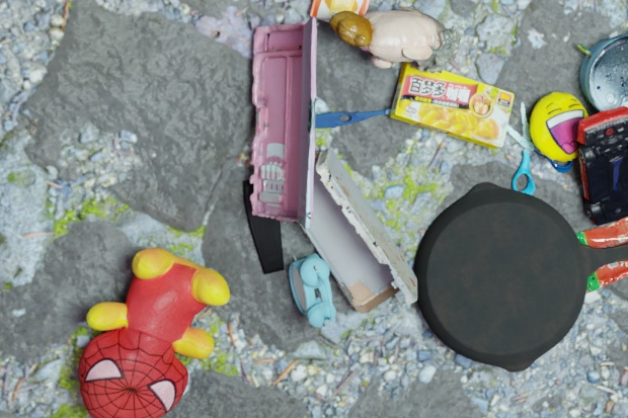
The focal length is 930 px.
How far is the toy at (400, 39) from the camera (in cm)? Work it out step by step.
Edge pixels: (334, 31), (456, 38)
Physical size ≈ 14.6 cm
Apparent size = √((456 - 334)² + (38 - 31)²) = 122 px
Depth = focal length · physical size / apparent size = 930 · 14.6 / 122 = 111.3 cm
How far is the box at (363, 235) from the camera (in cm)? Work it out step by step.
Edge pixels: (316, 156), (410, 305)
Physical size ≈ 22.0 cm
Apparent size = √((410 - 316)² + (305 - 156)²) = 176 px
Depth = focal length · physical size / apparent size = 930 · 22.0 / 176 = 116.2 cm
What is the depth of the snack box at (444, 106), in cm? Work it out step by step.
Edge pixels: (396, 88), (509, 122)
Physical size ≈ 15.2 cm
Apparent size = √((509 - 396)² + (122 - 88)²) = 118 px
Depth = focal length · physical size / apparent size = 930 · 15.2 / 118 = 119.8 cm
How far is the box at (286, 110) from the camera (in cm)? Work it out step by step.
Edge pixels: (284, 23), (280, 221)
Physical size ≈ 22.7 cm
Apparent size = √((284 - 280)² + (221 - 23)²) = 198 px
Depth = focal length · physical size / apparent size = 930 · 22.7 / 198 = 106.6 cm
